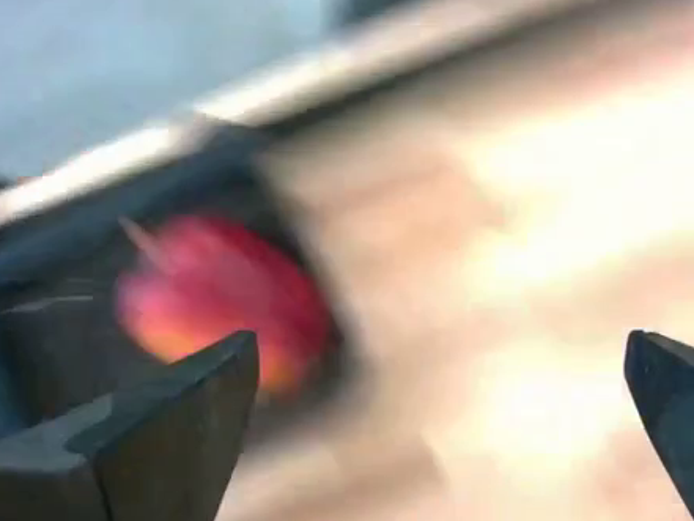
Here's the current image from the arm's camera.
Of the surface at (170, 298) and the surface at (381, 334), the shallower in depth is the surface at (170, 298).
The estimated distance from the surface at (605, 145) to the surface at (373, 206) is 138 millimeters.
By my estimate, the surface at (683, 177) is 273 millimeters from the camera.
Along the camera's viewing axis, the surface at (605, 145) is 279 millimeters out.
The surface at (373, 206) is at a depth of 295 millimeters.
